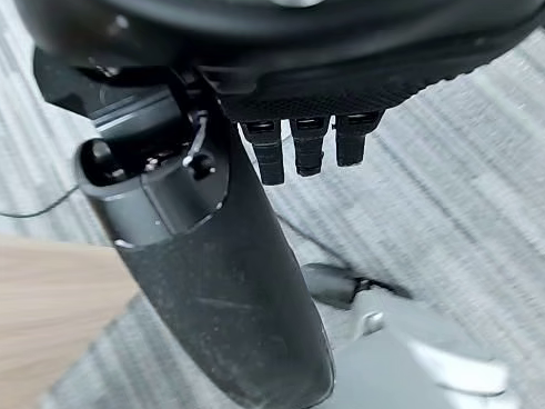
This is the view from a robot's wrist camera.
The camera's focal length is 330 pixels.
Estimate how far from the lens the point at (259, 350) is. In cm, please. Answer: Approximately 8.7 cm.
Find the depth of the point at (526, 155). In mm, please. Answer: That's 535 mm.
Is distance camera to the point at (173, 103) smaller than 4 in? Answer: yes
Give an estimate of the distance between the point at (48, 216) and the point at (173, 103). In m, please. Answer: Best guess: 0.816 m.
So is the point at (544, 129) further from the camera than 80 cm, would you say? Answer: no
